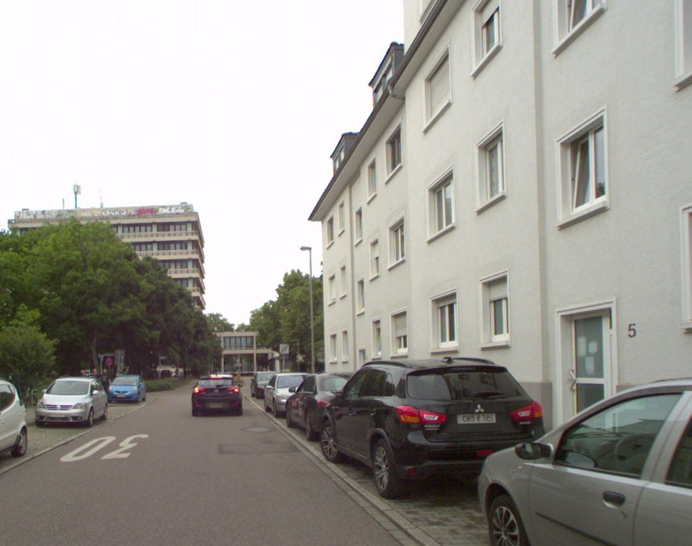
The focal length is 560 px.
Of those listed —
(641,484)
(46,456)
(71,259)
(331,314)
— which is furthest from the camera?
(71,259)

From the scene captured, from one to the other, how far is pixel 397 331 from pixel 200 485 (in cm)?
1428

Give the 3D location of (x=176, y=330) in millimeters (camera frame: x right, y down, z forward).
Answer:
(-15920, 5121, 50521)

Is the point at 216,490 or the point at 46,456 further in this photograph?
the point at 46,456

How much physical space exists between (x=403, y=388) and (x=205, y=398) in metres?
12.6

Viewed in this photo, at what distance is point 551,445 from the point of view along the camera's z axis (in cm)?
395

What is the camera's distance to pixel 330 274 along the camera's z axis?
31201mm

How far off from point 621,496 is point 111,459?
830cm

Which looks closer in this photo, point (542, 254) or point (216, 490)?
point (216, 490)

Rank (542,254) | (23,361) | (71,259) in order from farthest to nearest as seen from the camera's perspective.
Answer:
(71,259) → (23,361) → (542,254)

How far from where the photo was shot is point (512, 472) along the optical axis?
170 inches

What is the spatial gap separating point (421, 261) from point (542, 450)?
13701mm

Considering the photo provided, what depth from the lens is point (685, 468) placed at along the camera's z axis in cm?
309

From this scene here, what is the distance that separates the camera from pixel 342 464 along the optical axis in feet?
29.3

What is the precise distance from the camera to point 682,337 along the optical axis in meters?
8.53

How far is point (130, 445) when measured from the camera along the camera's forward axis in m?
10.9

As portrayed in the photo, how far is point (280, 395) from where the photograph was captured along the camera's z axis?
676 inches

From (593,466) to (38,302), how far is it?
54.6 meters

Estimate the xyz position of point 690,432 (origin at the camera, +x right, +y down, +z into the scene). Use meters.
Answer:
(1.58, 0.78, 3.05)

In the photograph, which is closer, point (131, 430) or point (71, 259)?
point (131, 430)

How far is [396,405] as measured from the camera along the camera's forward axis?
647cm

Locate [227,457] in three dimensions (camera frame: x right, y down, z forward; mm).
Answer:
(-2059, 3161, 9285)

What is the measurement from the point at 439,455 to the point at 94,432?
11.6 metres
